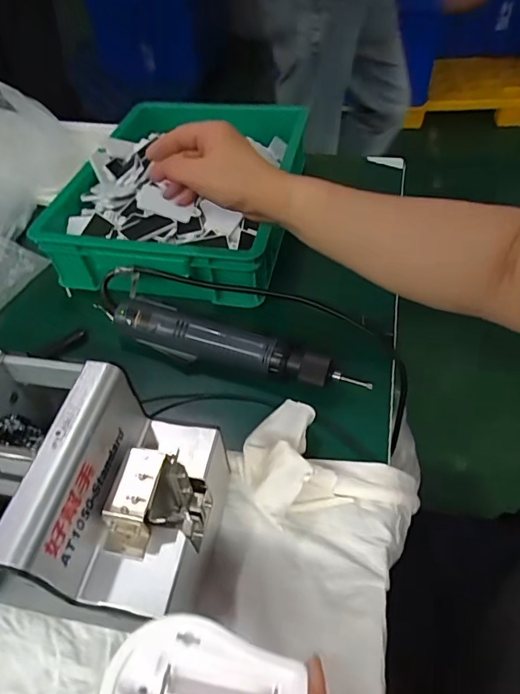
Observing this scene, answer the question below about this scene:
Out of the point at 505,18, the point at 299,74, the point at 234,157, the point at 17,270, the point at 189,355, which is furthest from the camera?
the point at 505,18

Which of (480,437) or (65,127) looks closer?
(65,127)

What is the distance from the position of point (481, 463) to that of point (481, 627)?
564mm

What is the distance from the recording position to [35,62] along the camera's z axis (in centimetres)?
161.0

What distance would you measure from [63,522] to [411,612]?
19.66 inches

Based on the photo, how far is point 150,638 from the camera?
21.9cm

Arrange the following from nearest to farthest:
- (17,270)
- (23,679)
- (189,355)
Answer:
1. (23,679)
2. (189,355)
3. (17,270)

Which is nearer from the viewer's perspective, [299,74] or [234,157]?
[234,157]

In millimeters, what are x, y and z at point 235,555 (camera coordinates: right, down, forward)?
(-18, 155, 344)

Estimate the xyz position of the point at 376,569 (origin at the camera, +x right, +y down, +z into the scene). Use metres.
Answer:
(0.085, 0.162, 0.337)

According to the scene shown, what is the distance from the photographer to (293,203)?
39.3 centimetres

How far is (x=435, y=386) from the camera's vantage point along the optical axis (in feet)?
4.01

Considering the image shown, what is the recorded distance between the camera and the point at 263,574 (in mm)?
339

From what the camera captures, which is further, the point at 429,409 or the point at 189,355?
the point at 429,409

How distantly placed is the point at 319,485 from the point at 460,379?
3.133 feet

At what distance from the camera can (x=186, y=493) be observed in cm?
30.2

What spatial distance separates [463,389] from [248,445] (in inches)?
38.96

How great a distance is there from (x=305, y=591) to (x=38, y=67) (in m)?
1.92

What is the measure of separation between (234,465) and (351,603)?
13.4cm

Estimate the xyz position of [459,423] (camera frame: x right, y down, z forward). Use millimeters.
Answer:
(539, 207, 1248)

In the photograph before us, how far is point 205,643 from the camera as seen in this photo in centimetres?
22.1

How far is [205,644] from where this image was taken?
0.22 meters

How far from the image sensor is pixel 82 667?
0.31 m
